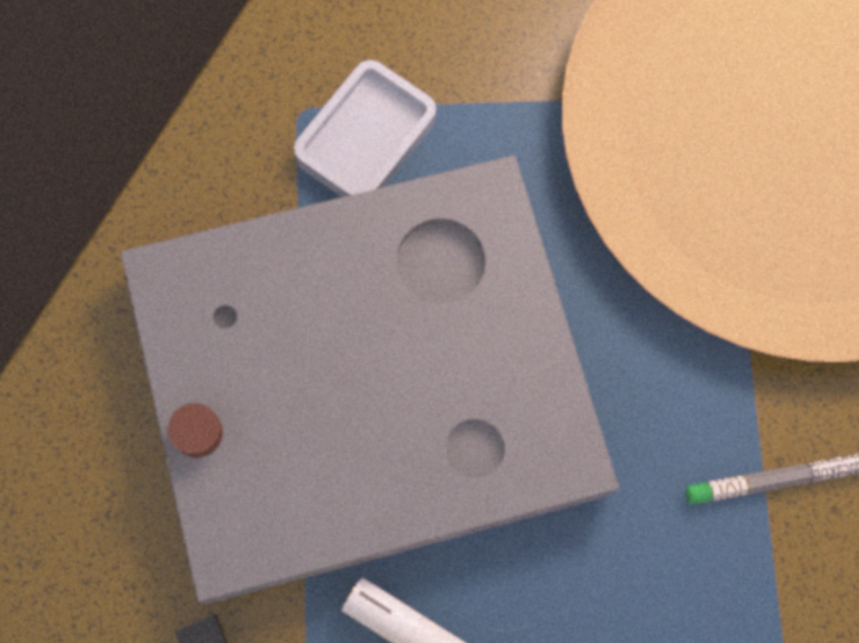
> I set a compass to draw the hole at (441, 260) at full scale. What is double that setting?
4.5 centimetres
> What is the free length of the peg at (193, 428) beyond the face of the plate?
1.4 centimetres
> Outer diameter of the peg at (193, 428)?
2.4 centimetres
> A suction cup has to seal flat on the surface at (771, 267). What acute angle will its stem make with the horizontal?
90 degrees
